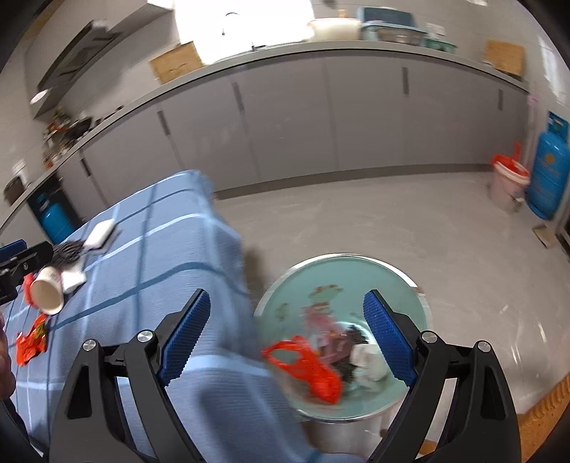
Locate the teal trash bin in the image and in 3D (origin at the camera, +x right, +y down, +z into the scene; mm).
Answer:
[410,285], at (157, 65, 241)

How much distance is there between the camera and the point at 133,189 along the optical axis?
1216 mm

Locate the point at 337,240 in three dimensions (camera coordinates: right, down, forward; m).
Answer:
(0.214, 0.026, 0.898)

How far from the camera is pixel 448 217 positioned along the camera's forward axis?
848mm

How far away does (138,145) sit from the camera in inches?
39.92

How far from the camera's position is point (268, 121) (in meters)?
0.978

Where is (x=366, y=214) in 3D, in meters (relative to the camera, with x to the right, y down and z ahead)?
(0.377, -0.088, 0.973)

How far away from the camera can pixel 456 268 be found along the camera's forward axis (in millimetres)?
652

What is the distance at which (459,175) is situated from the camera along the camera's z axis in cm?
106.9

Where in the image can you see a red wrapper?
[32, 342]

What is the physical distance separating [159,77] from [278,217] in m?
1.314

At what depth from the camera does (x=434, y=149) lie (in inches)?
39.71

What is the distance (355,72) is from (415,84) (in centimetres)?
33.6

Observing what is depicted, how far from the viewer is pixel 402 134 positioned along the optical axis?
978mm

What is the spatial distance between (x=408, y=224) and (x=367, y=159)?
0.440 metres

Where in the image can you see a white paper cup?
(46,292)

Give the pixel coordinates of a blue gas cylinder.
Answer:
(549, 170)

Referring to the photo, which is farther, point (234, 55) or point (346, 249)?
point (234, 55)

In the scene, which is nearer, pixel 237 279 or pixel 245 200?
pixel 237 279

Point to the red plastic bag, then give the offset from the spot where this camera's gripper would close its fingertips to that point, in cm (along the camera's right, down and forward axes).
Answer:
(310, 367), offset (3.2, 14.3, 12.7)

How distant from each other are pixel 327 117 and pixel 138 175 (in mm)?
1180

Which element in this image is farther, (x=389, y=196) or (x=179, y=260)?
(x=389, y=196)

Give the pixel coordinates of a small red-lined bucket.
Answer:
(508, 185)
